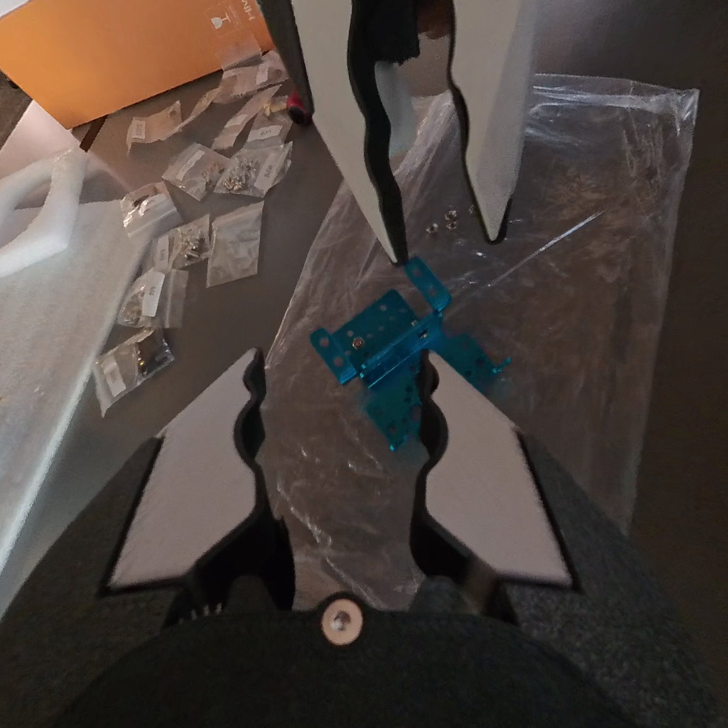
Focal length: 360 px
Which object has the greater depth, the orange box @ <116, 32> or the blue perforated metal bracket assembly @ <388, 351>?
orange box
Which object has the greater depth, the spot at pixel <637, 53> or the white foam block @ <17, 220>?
white foam block @ <17, 220>
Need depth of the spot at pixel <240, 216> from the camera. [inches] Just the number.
10.0
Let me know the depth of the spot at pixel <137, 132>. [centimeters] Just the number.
32.8
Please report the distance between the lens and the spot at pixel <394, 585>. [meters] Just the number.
0.143
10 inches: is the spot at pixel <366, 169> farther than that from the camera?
Nope.
